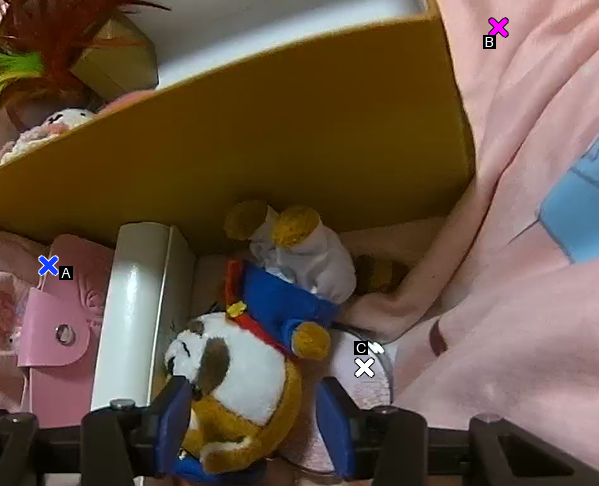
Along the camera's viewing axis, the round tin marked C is 20.7 centimeters out.
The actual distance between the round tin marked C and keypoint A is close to 16.3 centimeters.
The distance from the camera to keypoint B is 23.1 centimeters.
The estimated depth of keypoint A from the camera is 21.7 centimeters.
